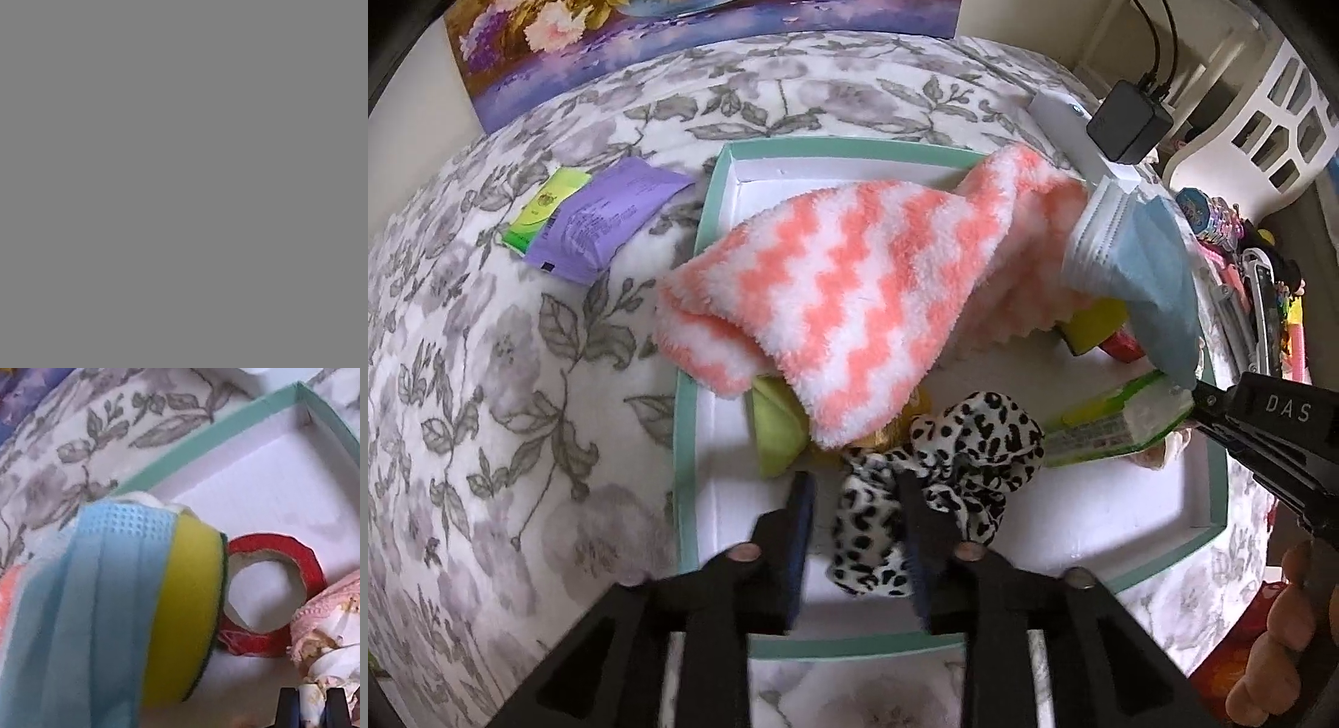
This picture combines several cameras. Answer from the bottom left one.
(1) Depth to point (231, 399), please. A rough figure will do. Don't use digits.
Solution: two hundred thirty-seven millimetres
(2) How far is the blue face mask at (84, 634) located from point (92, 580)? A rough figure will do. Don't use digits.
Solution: sixteen millimetres
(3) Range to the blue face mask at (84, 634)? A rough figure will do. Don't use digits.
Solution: one hundred four millimetres
